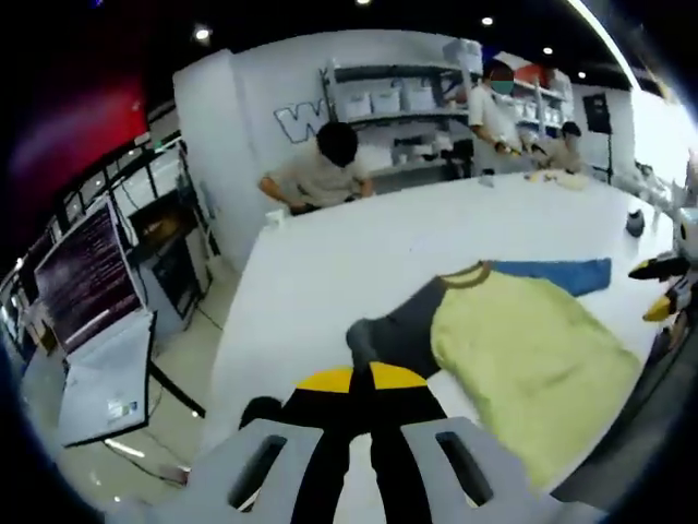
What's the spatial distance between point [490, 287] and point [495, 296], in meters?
From point [490, 287] to point [495, 296] it is 0.027 m.

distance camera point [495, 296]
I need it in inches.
Point [495, 296] has a depth from the camera of 15.1 in.

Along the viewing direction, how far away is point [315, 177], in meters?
The z-distance from the camera to point [315, 177] is 1.088 m.

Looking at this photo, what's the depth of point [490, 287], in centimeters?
Point [490, 287] lies at roughly 40.7 cm from the camera.

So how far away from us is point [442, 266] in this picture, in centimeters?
Seen from the camera, point [442, 266] lies at a depth of 50.9 cm.

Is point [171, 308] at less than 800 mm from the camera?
no

